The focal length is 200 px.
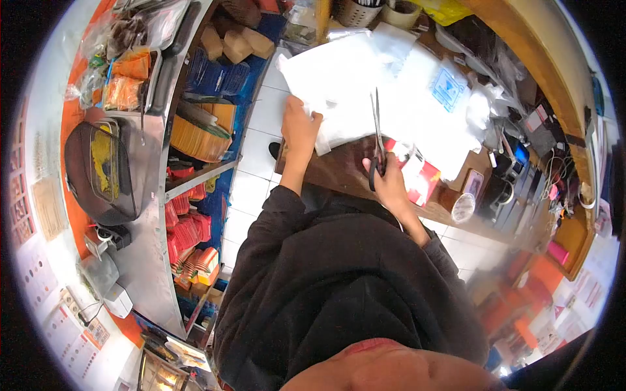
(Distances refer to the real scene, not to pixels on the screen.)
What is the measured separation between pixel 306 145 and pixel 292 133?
3.9 cm

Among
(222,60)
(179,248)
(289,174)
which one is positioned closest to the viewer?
(289,174)

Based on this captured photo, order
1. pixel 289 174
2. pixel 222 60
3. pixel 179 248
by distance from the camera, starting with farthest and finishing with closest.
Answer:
pixel 179 248
pixel 222 60
pixel 289 174

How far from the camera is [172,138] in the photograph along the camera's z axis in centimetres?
91.1

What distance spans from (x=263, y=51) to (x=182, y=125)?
60.3cm

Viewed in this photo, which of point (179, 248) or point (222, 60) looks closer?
point (222, 60)

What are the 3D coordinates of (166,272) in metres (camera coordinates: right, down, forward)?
(-0.619, 0.332, 0.594)

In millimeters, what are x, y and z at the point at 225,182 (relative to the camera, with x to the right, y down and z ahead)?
(-616, -52, 1230)

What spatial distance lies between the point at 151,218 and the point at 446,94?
1003 millimetres

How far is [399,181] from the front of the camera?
372 mm

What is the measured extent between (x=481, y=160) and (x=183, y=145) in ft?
4.606

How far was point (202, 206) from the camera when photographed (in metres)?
1.254

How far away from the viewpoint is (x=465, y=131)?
0.448 metres

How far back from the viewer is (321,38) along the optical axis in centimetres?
39.4

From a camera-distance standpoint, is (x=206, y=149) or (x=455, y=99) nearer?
(x=455, y=99)

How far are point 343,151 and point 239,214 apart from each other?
114.9cm

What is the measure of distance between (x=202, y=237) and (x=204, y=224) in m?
0.102

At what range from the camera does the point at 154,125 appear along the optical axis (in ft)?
1.401

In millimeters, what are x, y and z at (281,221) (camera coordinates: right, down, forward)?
(-67, 58, 363)

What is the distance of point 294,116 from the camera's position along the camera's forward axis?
0.402 meters

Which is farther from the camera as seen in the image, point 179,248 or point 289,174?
point 179,248

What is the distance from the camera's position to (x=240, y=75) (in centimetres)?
95.4

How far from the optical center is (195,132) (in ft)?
3.017
